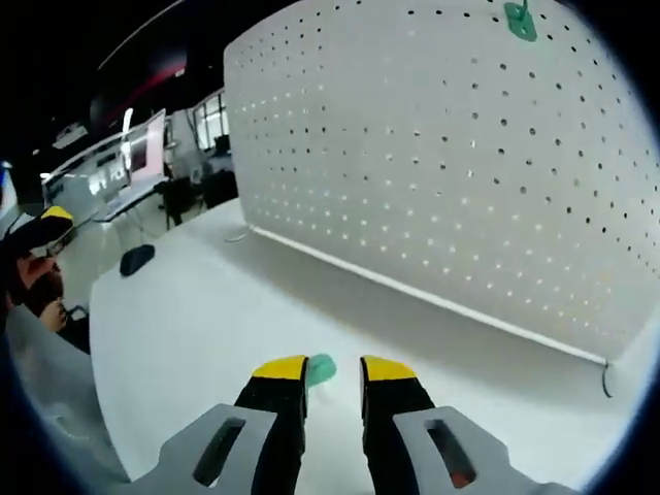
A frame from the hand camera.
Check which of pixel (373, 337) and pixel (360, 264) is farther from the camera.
Pixel (360, 264).
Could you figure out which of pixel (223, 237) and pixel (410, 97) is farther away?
Pixel (223, 237).
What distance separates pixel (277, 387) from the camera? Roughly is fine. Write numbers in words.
Seven centimetres.
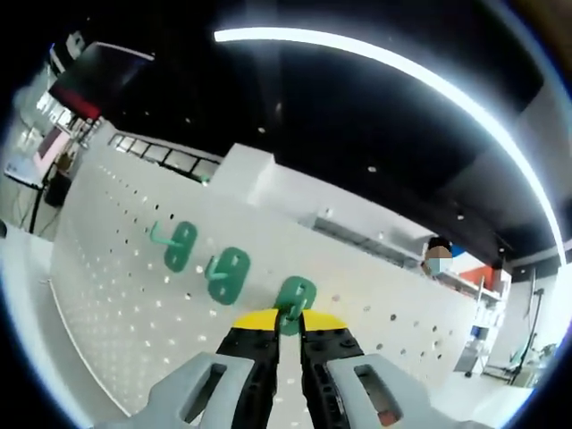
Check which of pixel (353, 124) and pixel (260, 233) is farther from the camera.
Pixel (353, 124).
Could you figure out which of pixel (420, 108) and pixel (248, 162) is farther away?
Pixel (248, 162).
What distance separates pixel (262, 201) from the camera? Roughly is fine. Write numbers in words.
Two hundred eighty-six centimetres.
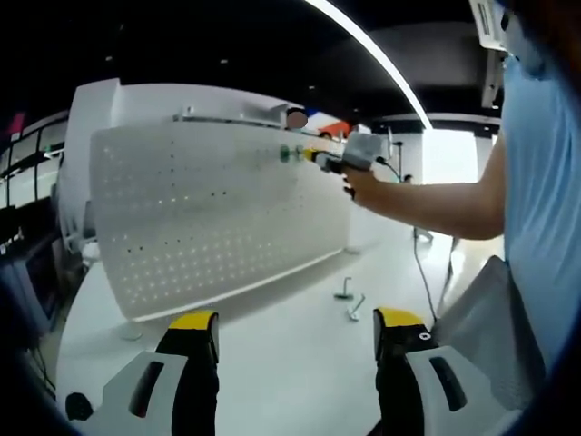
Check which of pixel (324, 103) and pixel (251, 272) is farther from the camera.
Pixel (324, 103).
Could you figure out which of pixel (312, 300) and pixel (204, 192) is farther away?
Pixel (312, 300).
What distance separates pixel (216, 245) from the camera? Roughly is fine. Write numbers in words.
Thirty-seven centimetres.
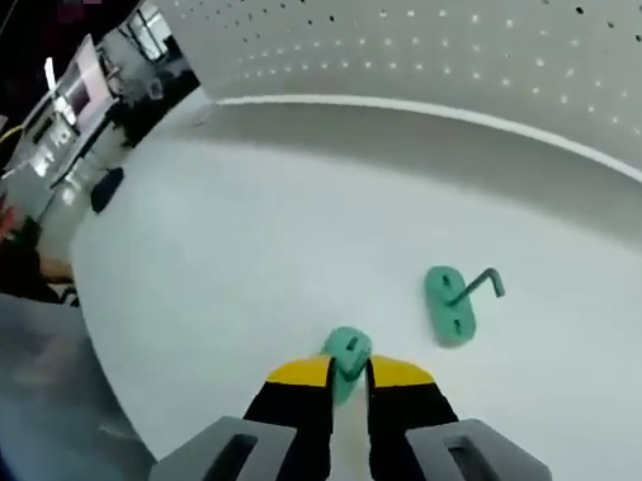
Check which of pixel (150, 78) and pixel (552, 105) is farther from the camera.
Pixel (150, 78).
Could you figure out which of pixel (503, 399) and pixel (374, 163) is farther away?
Pixel (374, 163).
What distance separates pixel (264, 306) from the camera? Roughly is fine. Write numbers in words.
Seventeen centimetres.
